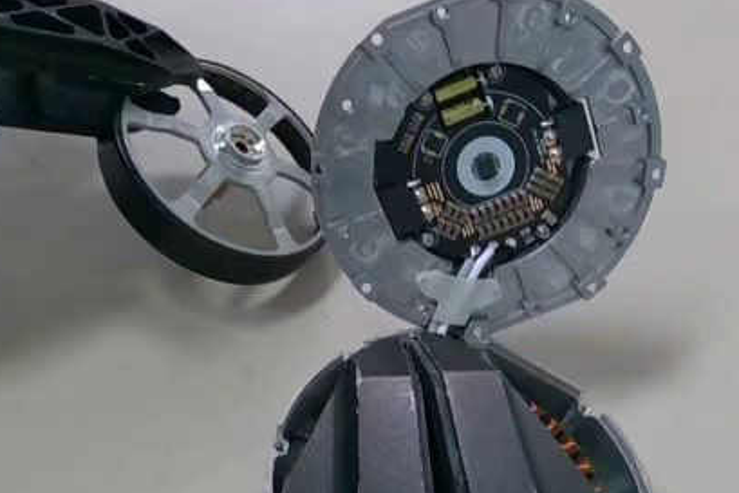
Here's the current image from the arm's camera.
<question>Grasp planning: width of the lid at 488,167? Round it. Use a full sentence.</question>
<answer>The real width of the lid at 488,167 is roughly 9 cm.</answer>
